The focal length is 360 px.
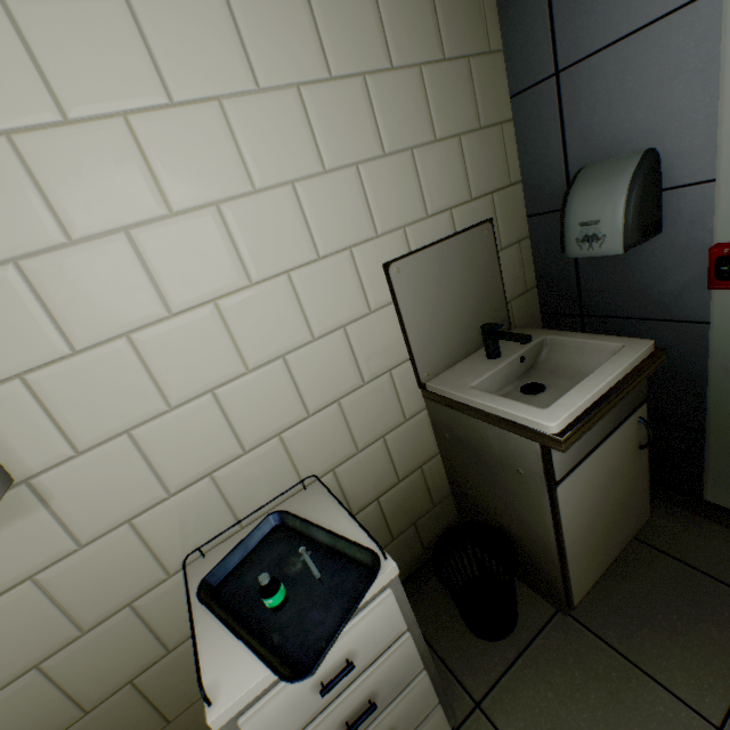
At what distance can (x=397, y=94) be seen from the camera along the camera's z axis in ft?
4.22

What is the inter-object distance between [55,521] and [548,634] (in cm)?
175

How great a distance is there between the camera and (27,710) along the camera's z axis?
1.04 metres

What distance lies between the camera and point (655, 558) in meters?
1.57

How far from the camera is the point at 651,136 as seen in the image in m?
1.23

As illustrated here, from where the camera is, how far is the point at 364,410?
4.76 feet

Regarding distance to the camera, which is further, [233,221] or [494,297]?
[494,297]

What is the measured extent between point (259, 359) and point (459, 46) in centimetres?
139

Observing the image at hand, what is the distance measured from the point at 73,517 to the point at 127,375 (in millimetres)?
420

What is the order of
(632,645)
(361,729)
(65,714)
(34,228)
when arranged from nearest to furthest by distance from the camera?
(34,228)
(361,729)
(65,714)
(632,645)

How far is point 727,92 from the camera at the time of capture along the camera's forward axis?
105cm

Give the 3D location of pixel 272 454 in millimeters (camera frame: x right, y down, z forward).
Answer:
(-327, 315, 1285)

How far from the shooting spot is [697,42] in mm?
1053

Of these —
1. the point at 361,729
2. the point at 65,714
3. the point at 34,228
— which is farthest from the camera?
the point at 65,714

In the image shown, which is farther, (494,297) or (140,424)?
(494,297)

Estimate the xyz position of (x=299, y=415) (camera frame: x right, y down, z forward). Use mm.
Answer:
(-236, 183, 1312)

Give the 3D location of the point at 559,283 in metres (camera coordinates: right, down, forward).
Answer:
(0.93, -0.39, 1.74)

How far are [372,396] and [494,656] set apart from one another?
1.13 meters

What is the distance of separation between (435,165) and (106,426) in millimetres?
1428

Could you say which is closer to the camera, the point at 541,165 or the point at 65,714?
the point at 65,714

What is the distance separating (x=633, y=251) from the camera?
1.42m

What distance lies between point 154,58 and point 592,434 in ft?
5.51

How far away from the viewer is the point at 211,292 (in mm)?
1096
